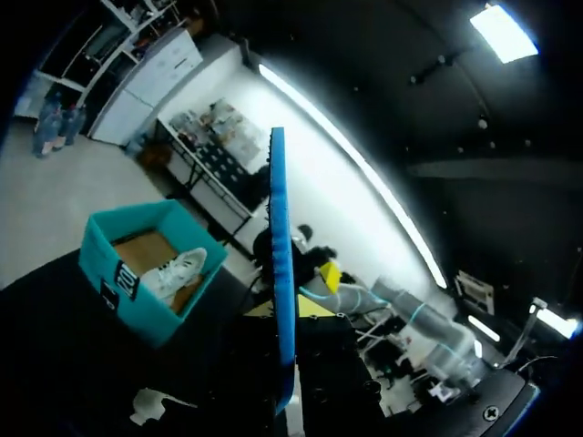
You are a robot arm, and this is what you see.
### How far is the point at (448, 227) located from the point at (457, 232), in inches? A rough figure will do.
10 inches

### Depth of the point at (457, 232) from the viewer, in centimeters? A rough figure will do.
278 centimeters

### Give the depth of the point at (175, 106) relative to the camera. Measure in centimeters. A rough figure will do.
234 centimeters

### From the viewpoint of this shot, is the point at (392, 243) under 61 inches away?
no

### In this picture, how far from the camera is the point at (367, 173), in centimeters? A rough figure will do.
292 centimeters

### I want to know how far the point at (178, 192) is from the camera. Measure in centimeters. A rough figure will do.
286 centimeters

